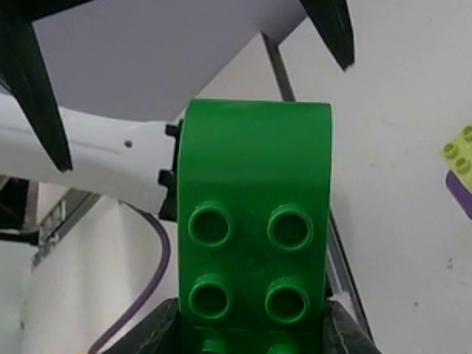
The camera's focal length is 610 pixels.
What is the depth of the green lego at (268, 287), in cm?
12.8
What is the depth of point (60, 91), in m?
0.800
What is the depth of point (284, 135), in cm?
12.6
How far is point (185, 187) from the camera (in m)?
0.125
